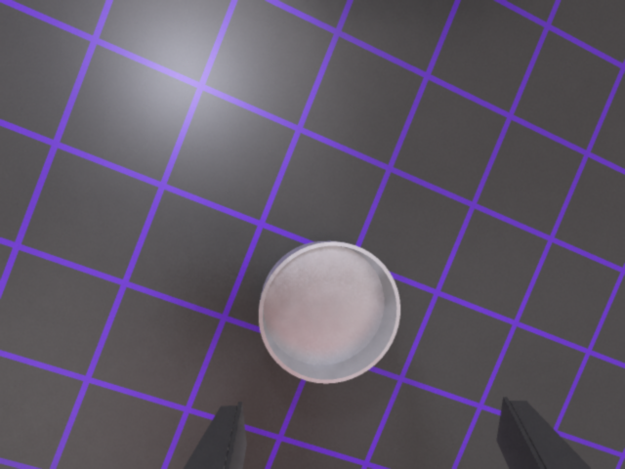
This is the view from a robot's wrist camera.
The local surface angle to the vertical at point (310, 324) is 90°.
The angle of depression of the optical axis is 79°.
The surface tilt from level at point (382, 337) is 85°.
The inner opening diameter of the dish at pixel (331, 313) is 51 mm.
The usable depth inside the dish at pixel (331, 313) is 12 mm.
